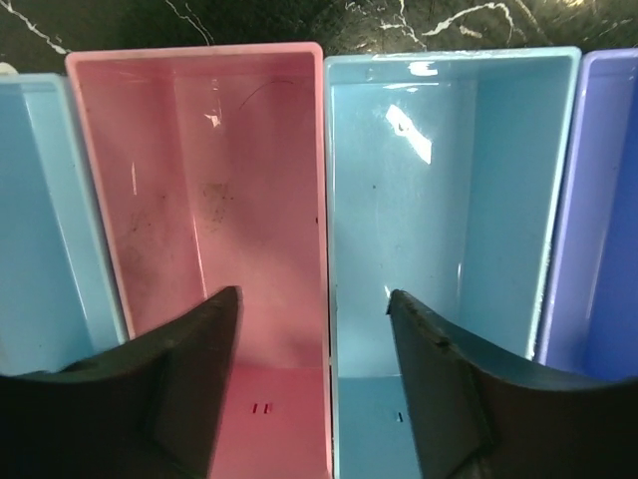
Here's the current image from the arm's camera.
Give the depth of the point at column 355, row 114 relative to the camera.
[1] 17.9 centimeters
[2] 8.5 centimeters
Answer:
1
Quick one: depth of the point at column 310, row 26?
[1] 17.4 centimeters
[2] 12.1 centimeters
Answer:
1
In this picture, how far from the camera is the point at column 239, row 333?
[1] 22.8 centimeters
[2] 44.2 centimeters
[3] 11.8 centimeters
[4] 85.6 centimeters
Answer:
1
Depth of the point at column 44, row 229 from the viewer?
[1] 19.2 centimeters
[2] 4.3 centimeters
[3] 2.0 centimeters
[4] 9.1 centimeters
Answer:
1
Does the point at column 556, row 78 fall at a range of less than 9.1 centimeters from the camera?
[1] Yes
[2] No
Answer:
2
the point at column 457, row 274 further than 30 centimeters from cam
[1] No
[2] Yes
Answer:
1
